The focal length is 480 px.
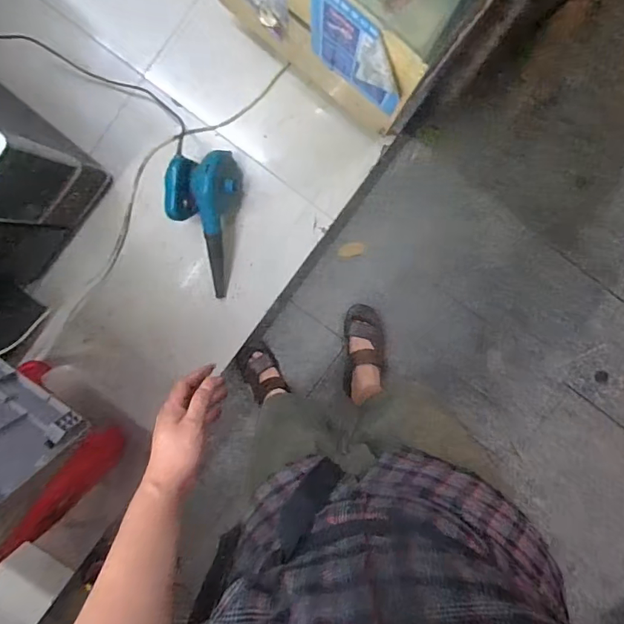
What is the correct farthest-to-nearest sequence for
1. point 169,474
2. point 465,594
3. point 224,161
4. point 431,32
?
point 224,161, point 431,32, point 169,474, point 465,594

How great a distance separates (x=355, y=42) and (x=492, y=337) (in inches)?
38.31

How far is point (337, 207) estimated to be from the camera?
121.9 cm

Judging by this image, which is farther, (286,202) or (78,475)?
(78,475)

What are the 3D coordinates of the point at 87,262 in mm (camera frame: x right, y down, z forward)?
(-578, -129, 1243)

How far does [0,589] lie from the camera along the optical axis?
156.1 centimetres

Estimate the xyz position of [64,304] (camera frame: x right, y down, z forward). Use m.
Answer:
(-0.640, -0.022, 1.255)

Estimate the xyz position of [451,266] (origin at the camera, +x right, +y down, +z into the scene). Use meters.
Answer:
(0.421, -0.139, 1.420)

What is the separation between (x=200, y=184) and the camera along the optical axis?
1.089 m

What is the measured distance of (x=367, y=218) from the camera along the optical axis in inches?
53.76

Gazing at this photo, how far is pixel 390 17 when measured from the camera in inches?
25.94

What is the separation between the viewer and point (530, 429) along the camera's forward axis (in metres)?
1.462

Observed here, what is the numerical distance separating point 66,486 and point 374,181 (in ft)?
3.927

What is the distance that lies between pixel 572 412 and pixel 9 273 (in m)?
1.587

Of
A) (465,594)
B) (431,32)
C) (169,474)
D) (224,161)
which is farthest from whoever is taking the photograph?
(224,161)

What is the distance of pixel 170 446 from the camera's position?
0.563 metres

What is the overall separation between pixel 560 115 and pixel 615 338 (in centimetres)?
68.2

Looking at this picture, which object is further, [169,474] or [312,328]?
[312,328]

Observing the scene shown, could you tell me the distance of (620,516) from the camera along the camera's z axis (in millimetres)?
1473

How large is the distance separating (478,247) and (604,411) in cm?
63.9

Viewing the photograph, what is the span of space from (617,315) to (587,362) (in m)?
0.166

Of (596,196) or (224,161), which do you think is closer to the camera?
(224,161)

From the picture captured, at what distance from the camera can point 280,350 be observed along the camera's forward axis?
1414 millimetres
